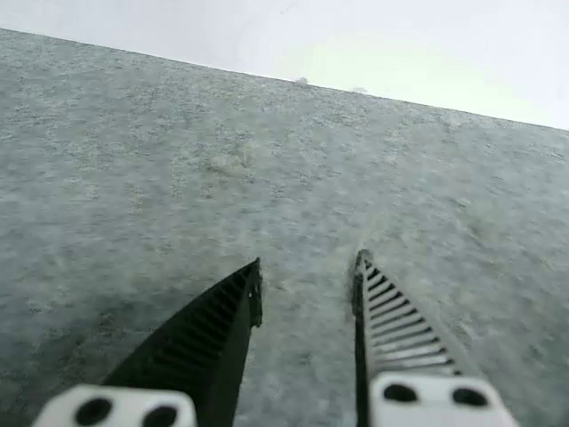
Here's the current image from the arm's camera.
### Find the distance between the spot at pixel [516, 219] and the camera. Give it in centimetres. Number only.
30.6

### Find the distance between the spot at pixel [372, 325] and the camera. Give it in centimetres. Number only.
9.7

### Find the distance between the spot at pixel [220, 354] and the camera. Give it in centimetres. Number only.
9.2

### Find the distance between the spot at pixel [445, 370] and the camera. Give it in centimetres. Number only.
8.1

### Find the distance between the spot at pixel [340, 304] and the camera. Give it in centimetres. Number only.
22.8

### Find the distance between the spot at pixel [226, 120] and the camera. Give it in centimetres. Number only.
35.0

